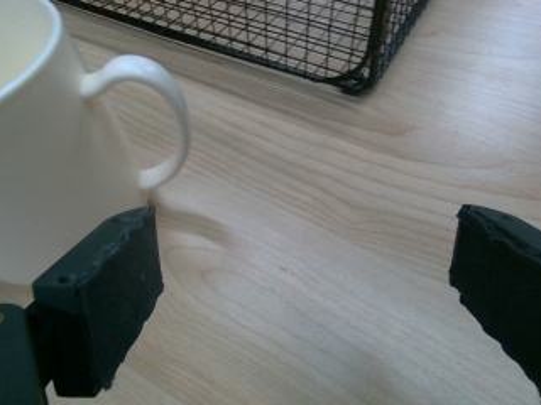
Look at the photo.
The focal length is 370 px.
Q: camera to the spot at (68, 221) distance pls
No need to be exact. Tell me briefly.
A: The spot at (68, 221) is at a depth of 14 cm.
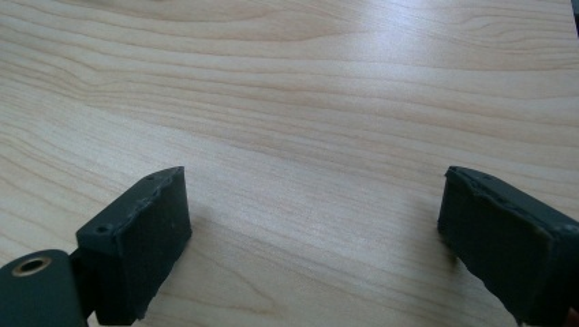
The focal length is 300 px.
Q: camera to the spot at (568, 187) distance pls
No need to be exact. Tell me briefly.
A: The spot at (568, 187) is at a depth of 11 cm.
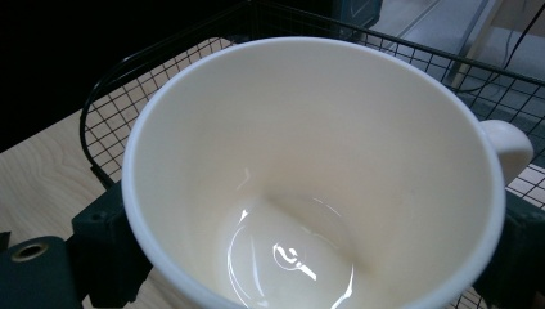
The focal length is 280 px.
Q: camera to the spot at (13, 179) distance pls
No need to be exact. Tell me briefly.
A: The spot at (13, 179) is at a depth of 36 cm.
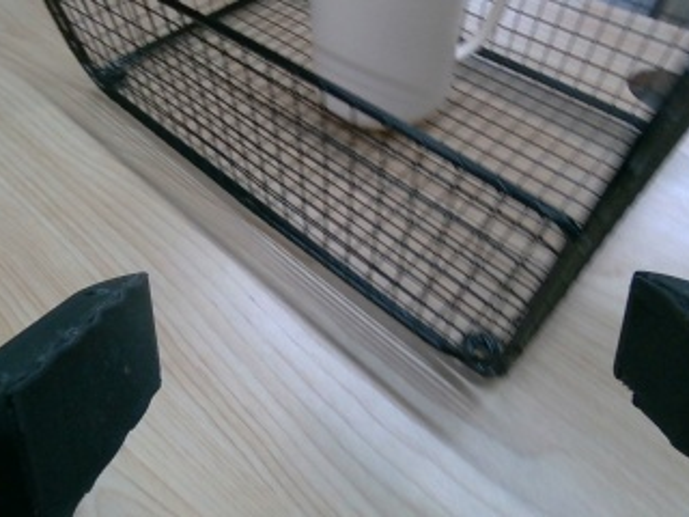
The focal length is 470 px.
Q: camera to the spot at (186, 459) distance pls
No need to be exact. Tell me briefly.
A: The spot at (186, 459) is at a depth of 18 cm.
